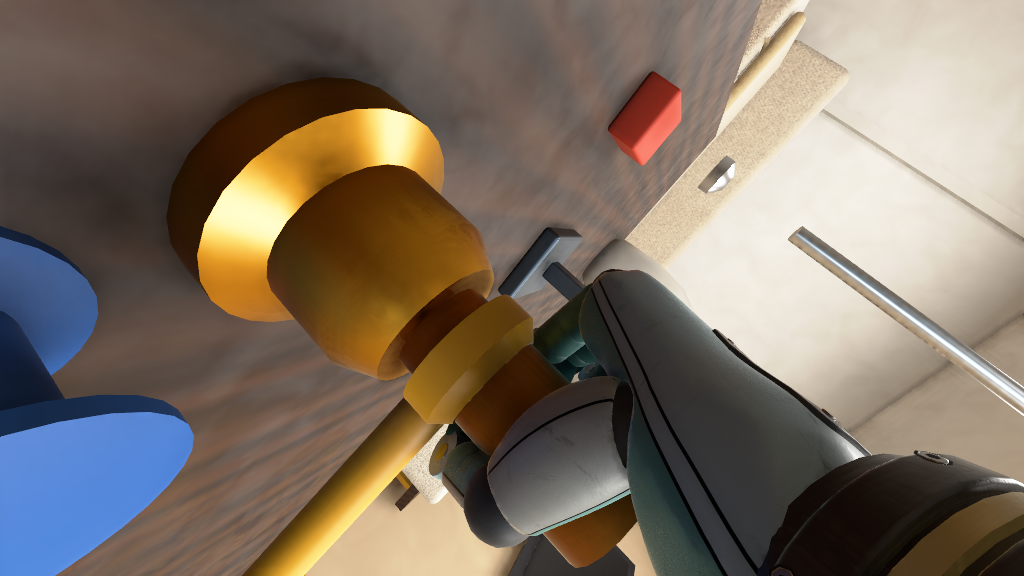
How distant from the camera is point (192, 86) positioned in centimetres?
10.2

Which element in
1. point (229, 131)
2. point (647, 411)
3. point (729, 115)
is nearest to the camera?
point (647, 411)

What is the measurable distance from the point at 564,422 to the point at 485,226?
0.234 m

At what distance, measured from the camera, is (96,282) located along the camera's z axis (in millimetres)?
119

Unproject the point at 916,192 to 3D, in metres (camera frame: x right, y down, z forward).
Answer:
(3.417, -0.807, 3.305)

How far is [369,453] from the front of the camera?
139mm

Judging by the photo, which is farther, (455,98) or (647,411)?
(455,98)

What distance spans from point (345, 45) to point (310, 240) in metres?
0.063

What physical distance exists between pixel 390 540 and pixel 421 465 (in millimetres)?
759

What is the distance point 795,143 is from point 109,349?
4613mm

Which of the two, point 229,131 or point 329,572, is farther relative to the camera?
point 329,572

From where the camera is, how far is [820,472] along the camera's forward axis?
0.209ft

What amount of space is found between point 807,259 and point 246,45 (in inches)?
178.99

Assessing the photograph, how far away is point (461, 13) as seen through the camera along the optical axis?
0.149 metres

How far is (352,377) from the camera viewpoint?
0.327m

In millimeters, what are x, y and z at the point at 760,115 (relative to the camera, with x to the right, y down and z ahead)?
(2028, -1408, 3194)

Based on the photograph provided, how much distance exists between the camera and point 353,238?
0.118 metres

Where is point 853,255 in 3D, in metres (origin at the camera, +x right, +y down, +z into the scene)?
(3.071, -0.292, 3.519)

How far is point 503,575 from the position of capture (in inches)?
102.29

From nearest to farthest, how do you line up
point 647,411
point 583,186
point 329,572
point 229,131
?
point 647,411 < point 229,131 < point 583,186 < point 329,572

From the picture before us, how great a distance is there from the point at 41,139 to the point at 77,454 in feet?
0.230

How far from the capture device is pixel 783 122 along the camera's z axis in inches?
123.58

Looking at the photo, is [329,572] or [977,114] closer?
[329,572]
